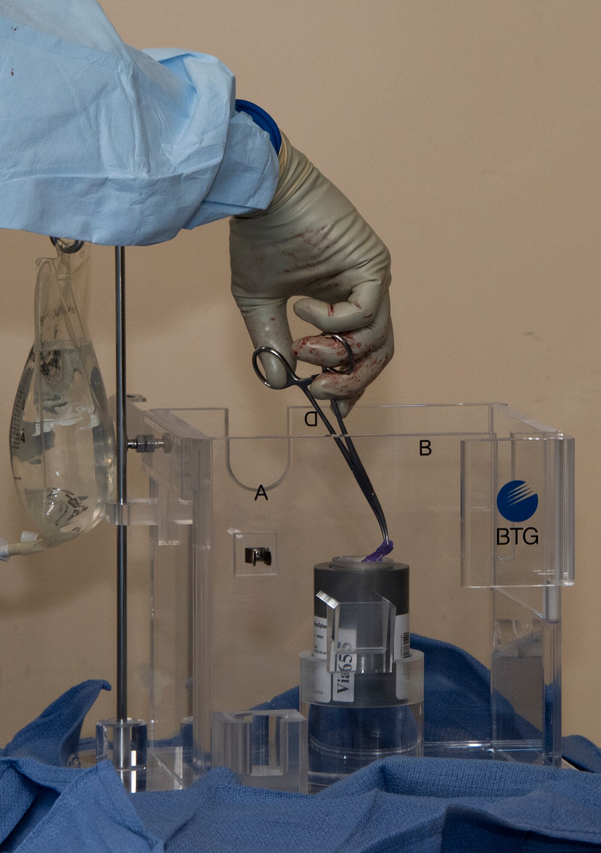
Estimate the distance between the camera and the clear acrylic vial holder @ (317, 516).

roughly 36.7 in

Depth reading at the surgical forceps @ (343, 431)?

roughly 37.6 in

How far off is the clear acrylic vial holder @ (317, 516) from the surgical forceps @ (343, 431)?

roughly 2.3 in

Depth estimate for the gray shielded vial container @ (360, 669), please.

roughly 35.1 in

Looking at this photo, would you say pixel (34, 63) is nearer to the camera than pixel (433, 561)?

yes

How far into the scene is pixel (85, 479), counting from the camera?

roughly 35.9 in

